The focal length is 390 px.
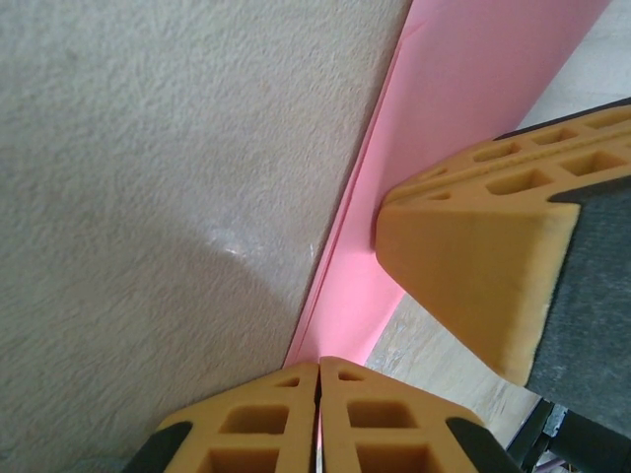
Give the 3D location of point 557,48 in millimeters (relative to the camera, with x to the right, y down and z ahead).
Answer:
(84, -64, 130)

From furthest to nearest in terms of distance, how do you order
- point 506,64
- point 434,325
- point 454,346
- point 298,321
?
point 454,346
point 434,325
point 506,64
point 298,321

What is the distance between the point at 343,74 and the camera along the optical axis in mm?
70

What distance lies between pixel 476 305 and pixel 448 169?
0.033m

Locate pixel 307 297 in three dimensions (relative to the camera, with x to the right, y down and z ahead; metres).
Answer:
(-0.001, 0.014, 0.083)

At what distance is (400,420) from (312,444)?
0.063 feet

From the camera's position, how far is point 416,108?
0.087 meters

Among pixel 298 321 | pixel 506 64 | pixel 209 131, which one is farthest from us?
pixel 506 64

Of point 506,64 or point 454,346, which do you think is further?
point 454,346

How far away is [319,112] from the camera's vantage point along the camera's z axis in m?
0.069

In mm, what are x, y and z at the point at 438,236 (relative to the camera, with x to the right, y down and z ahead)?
(24, 1, 74)

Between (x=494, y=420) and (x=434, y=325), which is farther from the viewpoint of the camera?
(x=494, y=420)

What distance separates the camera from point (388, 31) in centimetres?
7.4

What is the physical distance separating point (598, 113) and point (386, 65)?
0.053m

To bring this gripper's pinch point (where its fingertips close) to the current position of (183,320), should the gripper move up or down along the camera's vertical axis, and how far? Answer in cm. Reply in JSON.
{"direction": "up", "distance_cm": 2.0}

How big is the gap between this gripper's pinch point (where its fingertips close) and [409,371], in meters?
0.053

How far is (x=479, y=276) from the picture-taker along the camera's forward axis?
0.068 m

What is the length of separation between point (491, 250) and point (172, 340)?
0.183ft

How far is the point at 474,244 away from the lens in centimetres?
6.7

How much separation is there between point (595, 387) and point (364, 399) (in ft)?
0.130

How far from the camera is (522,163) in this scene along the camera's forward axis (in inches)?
3.14

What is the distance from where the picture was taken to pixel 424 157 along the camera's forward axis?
9.4 cm

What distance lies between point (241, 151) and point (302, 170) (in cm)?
1.4

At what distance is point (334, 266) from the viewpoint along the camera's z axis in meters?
0.086

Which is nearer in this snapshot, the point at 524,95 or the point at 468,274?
the point at 468,274

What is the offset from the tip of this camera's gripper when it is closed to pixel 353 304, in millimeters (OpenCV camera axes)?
(10, -17, 1)

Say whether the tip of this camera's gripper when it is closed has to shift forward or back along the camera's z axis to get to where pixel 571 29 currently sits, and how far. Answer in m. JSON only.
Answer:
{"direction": "forward", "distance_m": 0.040}
